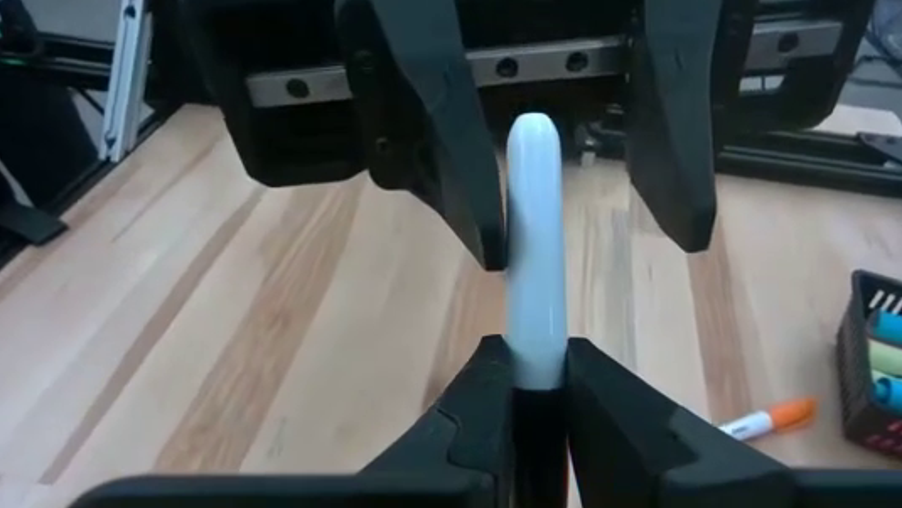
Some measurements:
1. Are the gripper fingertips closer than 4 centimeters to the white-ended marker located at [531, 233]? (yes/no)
yes
